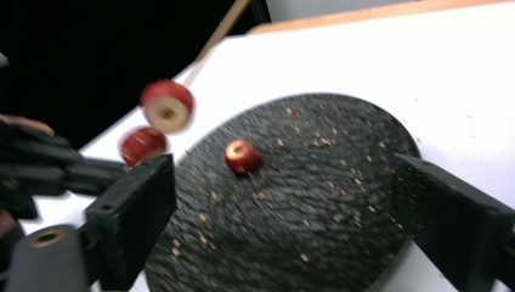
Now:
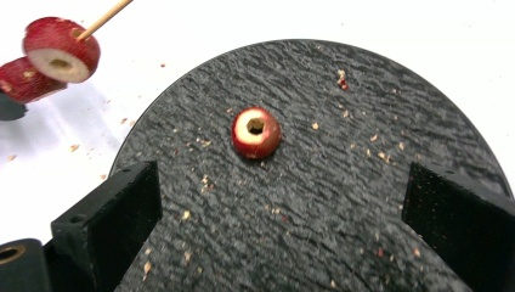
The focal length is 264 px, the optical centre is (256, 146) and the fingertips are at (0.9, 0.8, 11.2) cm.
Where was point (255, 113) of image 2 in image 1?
[238, 142]
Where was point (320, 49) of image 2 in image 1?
[274, 104]
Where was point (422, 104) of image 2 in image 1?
[340, 106]
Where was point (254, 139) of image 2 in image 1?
[238, 155]
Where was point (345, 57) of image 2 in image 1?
[290, 102]
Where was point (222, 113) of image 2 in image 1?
[222, 156]
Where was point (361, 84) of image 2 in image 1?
[302, 112]
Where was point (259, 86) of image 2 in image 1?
[242, 136]
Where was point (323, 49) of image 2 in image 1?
[276, 103]
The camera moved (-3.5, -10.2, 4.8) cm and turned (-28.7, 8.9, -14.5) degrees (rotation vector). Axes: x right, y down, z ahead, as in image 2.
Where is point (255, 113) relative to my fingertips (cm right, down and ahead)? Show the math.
Same point in image 1: (238, 142)
Lens distortion: small
With the camera's turn undone = (238, 142) rotated by (28.7, -8.9, 14.5) degrees = (210, -16)
Shift in y = -16 - 113 = -129 px
Pixels from centre = -16 - 146 = -162 px
Depth = (focal length * move down - pixels from centre * move ahead) / shift = (264 * (-10.2) - (-162) * 4.8) / (-129) = (-2692.8 - (-777.6)) / (-129) = -1915.2 / (-129) = 14.8 cm
Right of the camera = (x - centre x) * depth / focal length = (255 - 256) * 14.8 / 264 = -0.1 cm
Down from the camera = (y - centre y) * depth / focal length = (113 - 146) * 14.8 / 264 = -1.9 cm
Offset = (right, down, depth) - fingertips = (-0.1, -1.9, 14.8) - (0.9, 0.8, 11.2) = (-1.0, -2.7, 3.6) cm
Between the fingers? no
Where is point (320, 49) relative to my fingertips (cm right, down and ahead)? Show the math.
Same point in image 1: (274, 104)
Lens distortion: small
With the camera's turn undone = (274, 104) rotated by (28.7, -8.9, 14.5) degrees = (264, -54)
Shift in y = -54 - 49 = -103 px
Pixels from centre = -54 - 146 = -200 px
Depth = (focal length * move down - pixels from centre * move ahead) / shift = (264 * (-10.2) - (-200) * 4.8) / (-103) = (-2692.8 - (-960)) / (-103) = -1732.8 / (-103) = 16.8 cm
Right of the camera = (x - centre x) * depth / focal length = (320 - 256) * 16.8 / 264 = 4.1 cm
Down from the camera = (y - centre y) * depth / focal length = (49 - 146) * 16.8 / 264 = -6.2 cm
Offset = (right, down, depth) - fingertips = (4.1, -6.2, 16.8) - (0.9, 0.8, 11.2) = (3.2, -7.0, 5.6) cm
Between the fingers? no
